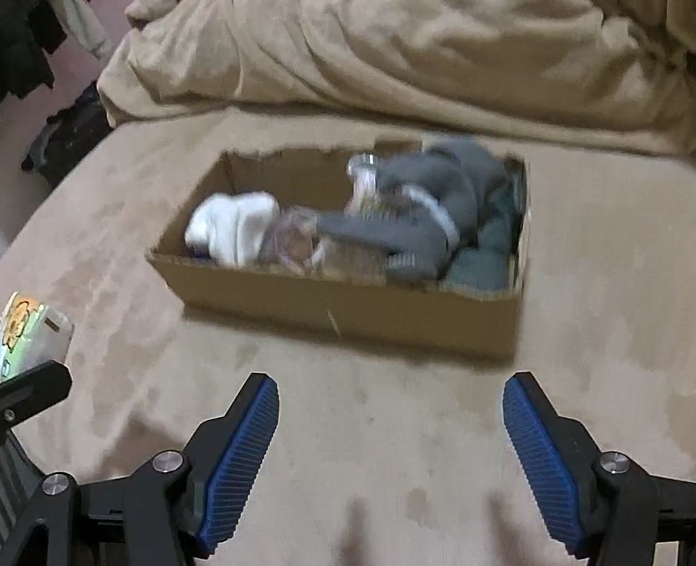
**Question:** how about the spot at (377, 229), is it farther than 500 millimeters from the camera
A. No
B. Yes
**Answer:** A

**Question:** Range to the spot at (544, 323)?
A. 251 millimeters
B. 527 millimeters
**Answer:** A

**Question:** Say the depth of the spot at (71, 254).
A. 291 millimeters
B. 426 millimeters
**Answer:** B

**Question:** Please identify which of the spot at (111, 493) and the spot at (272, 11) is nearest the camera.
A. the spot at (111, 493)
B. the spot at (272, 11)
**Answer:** A

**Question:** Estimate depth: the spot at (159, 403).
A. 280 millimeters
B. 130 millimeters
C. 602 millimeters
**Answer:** A

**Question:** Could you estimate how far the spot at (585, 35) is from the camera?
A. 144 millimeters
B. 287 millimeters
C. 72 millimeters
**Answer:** B

